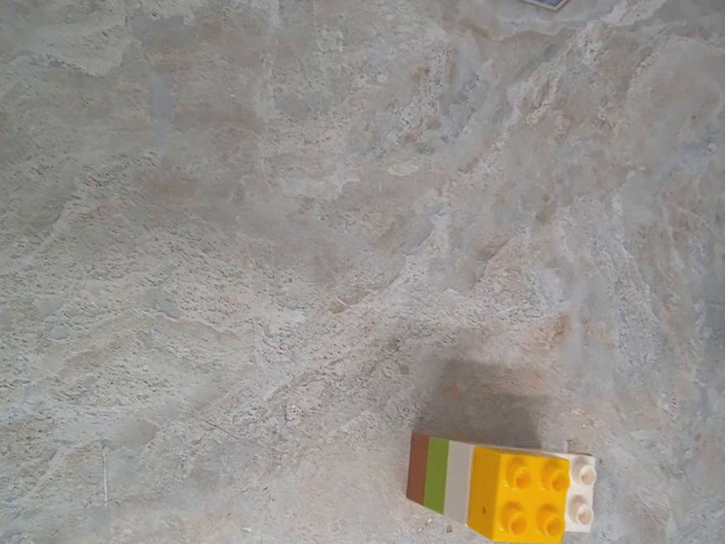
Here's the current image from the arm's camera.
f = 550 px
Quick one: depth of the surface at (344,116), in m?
0.280

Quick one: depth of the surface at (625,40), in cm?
35.0

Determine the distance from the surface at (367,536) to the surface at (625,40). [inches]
11.8

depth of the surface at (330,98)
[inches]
11.0

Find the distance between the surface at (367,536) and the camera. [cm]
25.1

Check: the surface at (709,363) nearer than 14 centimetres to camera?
no

